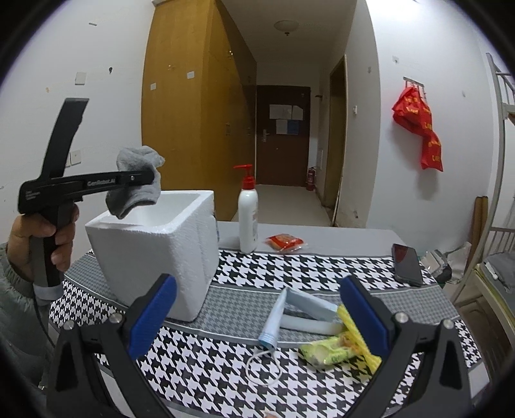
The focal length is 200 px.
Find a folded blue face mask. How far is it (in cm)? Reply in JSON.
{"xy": [303, 309], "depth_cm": 27.6}
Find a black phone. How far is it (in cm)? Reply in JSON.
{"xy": [406, 264], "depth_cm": 37.0}
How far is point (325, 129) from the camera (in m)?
2.768
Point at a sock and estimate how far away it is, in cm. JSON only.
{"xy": [139, 194], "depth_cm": 20.7}
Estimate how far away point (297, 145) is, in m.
3.635
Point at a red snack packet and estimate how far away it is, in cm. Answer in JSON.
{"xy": [285, 242], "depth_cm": 46.2}
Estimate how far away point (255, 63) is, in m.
2.867
